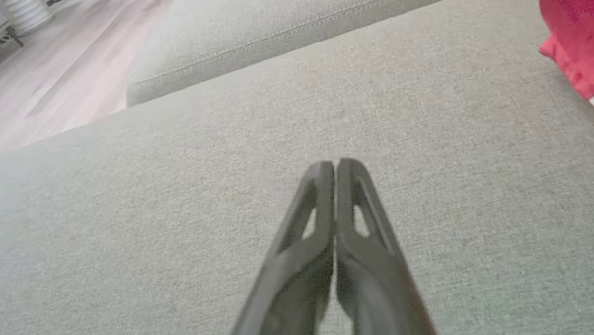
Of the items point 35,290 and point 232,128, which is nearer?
point 35,290

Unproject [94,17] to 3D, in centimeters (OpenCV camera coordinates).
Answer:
(-122.1, -90.8, 296.3)

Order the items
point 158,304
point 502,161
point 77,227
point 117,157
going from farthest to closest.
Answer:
point 117,157 → point 77,227 → point 158,304 → point 502,161

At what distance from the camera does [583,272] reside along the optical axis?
201mm

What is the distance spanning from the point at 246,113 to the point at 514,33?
220mm

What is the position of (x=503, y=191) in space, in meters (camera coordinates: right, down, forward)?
(0.106, 0.012, 0.244)

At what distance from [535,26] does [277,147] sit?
0.690ft

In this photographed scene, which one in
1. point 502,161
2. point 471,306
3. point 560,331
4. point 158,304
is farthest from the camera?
point 158,304

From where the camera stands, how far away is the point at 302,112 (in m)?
0.372

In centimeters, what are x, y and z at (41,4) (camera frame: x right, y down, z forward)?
(-173.7, -111.3, 335.2)

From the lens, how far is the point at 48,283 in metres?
0.342

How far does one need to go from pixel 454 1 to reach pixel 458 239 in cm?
30.1

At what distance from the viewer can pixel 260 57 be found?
2.260 feet

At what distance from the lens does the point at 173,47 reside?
0.744 meters

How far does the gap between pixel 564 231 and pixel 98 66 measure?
2178 millimetres

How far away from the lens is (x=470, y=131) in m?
0.282

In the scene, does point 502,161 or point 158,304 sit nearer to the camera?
point 502,161

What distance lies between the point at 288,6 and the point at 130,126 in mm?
307

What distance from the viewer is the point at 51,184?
18.16 inches

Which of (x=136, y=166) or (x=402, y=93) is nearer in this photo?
(x=402, y=93)

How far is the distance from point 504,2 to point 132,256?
353 mm

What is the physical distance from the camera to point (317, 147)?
32.9cm

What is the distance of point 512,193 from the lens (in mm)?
241
